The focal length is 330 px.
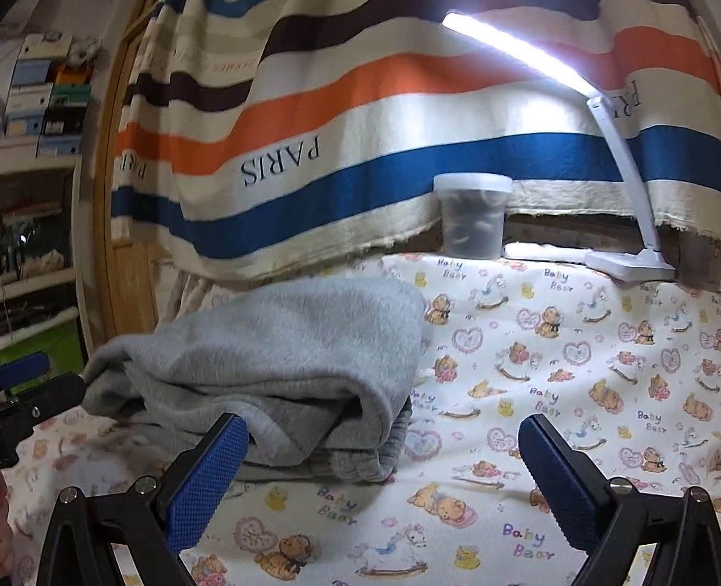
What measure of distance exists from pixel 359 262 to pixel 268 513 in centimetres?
33.2

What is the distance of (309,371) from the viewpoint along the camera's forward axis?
0.171 metres

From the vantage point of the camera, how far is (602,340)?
300 millimetres

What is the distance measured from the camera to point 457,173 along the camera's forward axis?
389 millimetres

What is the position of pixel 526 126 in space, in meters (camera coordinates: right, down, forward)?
(0.219, -0.233, 0.357)

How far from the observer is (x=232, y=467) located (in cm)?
9.2

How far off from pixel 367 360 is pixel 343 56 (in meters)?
0.423

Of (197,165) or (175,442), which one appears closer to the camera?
(175,442)

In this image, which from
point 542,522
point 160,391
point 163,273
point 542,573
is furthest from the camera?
point 163,273

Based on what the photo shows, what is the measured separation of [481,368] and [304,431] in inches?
9.12

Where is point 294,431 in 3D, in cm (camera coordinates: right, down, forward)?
(-3.8, 7.6, 16.5)

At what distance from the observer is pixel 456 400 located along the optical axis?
0.302 m

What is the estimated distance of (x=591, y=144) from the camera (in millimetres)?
320

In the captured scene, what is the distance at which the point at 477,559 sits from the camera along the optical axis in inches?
5.20

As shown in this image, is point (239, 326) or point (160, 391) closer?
point (160, 391)

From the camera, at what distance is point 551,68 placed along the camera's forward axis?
25.4 cm

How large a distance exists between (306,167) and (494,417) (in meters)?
0.389

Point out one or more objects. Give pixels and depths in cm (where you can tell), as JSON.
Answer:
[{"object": "lit white desk lamp", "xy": [631, 186], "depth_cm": 29.9}, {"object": "clear plastic tub", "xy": [472, 216]}]
